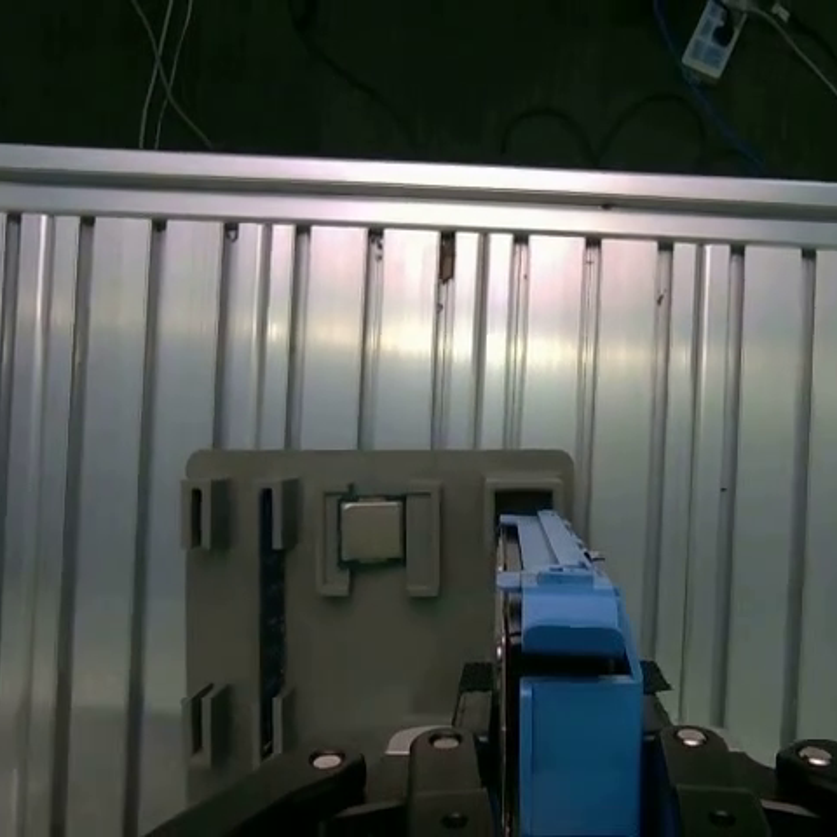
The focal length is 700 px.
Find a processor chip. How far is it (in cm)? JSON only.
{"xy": [372, 529], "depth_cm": 36.0}
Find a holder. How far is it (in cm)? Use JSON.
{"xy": [377, 700], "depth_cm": 36.9}
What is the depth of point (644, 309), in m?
0.38
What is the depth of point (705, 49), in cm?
121.4
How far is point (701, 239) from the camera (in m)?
0.38
